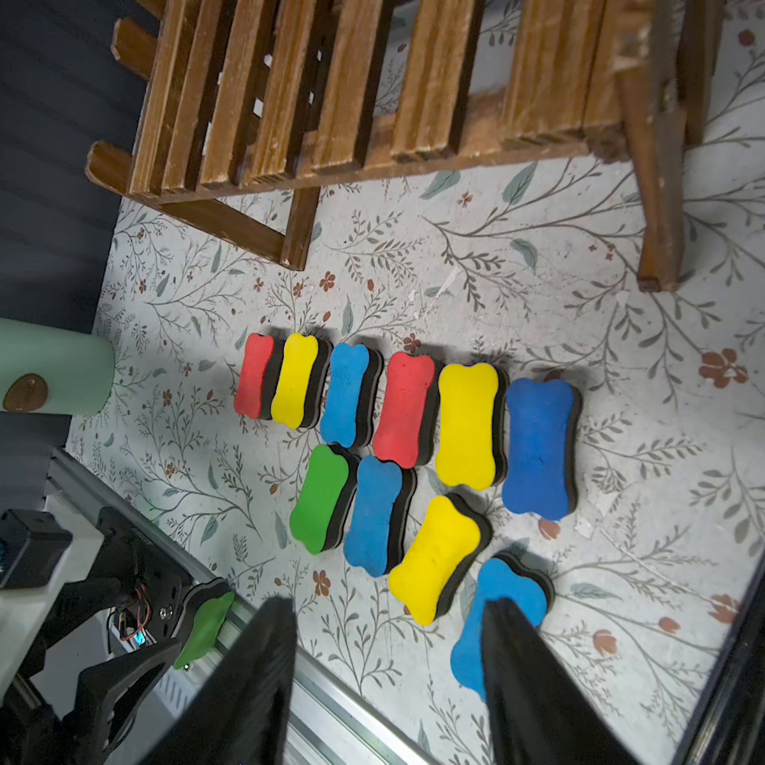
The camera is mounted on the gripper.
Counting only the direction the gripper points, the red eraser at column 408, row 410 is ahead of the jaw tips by 7.3 in.
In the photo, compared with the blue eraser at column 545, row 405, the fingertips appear lower.
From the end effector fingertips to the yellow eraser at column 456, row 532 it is 6.7 in.
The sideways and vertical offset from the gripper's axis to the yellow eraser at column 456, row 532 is 1.4 in to the right and 4.2 in down.
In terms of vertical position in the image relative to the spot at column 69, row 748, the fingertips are further up.
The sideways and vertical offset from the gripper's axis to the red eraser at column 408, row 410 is 0.4 in to the right and 2.4 in down.
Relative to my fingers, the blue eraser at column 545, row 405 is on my right.
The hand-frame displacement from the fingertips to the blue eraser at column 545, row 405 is 3.3 in to the right, 1.3 in down and 5.6 in forward.
